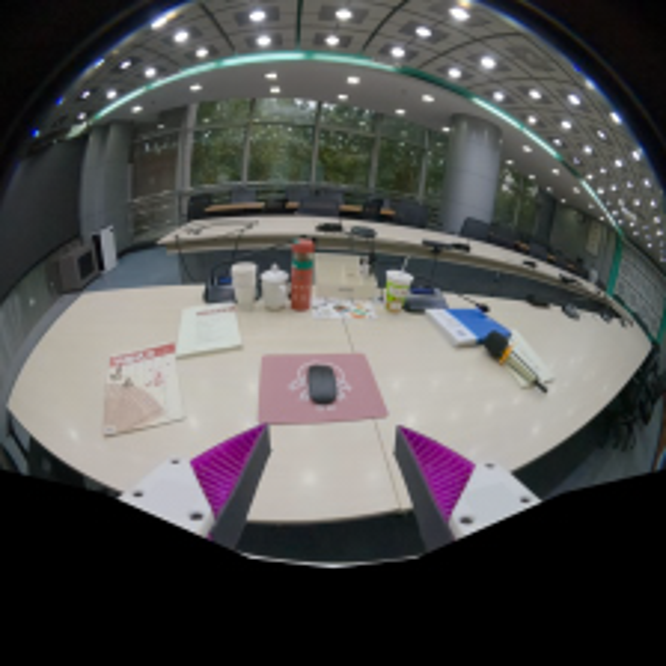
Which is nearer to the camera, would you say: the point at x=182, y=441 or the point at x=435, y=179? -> The point at x=182, y=441.
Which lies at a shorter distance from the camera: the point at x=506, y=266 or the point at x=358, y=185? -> The point at x=506, y=266.
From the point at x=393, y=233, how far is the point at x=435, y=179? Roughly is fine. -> Roughly 4.4 m.
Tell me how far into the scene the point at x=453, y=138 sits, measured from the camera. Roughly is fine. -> Roughly 3.3 m.
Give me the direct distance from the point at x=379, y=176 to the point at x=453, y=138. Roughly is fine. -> Roughly 2.0 m.
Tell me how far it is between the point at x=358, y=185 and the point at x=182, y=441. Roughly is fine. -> Roughly 5.8 m.
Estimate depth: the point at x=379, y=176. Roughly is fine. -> Roughly 5.0 m.
